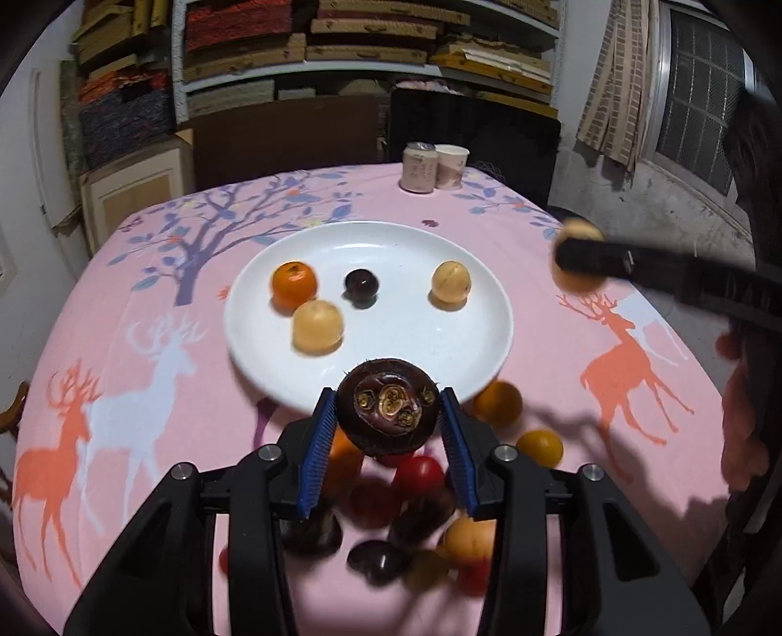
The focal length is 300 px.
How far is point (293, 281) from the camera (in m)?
0.255
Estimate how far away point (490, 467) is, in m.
0.071
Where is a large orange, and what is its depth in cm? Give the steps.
Location: (294, 283)
Edge pixels: (272, 297), (313, 271)
Size in the image = √((313 - 272)² + (297 - 271)²) = 49 px
Real size ≈ 4.4 cm
Distance = focal length · real size / size in the image = 300 · 4.4 / 49 = 26.9 cm
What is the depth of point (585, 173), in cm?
125.4
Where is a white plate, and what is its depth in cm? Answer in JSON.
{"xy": [463, 347], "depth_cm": 26.0}
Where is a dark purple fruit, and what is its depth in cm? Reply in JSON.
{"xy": [424, 513], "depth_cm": 13.5}
